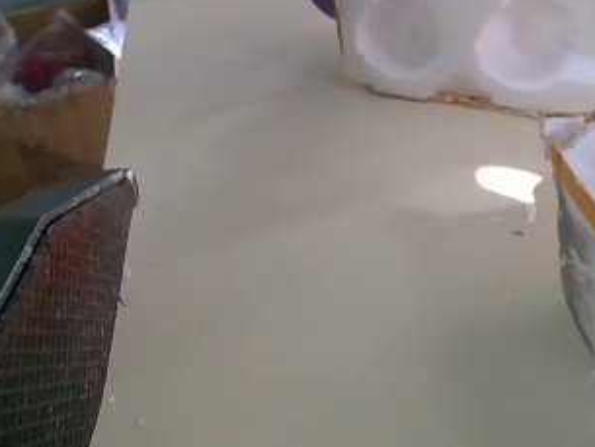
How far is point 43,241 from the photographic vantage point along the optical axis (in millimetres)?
72

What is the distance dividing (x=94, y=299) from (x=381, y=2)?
47.0cm

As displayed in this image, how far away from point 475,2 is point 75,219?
46.0 cm

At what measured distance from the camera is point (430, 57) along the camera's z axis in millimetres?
532

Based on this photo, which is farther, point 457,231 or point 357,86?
point 357,86

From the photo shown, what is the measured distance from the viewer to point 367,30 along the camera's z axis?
0.54 m

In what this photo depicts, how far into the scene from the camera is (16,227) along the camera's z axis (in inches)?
2.91

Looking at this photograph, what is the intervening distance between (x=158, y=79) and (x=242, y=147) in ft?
0.45

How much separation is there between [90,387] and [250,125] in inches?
19.64

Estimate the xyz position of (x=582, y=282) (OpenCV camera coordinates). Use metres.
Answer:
(0.126, 0.026, 0.346)

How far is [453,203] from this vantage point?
0.48 meters

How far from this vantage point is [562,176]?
34.0 cm

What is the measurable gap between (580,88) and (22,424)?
0.50m

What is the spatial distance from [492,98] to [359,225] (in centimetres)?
14.8

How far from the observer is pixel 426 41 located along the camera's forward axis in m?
0.53

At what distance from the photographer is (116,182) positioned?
0.310 feet

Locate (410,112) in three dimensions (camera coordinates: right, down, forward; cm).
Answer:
(8.3, -8.2, 56.4)

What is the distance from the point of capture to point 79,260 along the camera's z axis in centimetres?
8.0

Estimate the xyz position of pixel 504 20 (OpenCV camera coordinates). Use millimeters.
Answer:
(137, -134, 499)
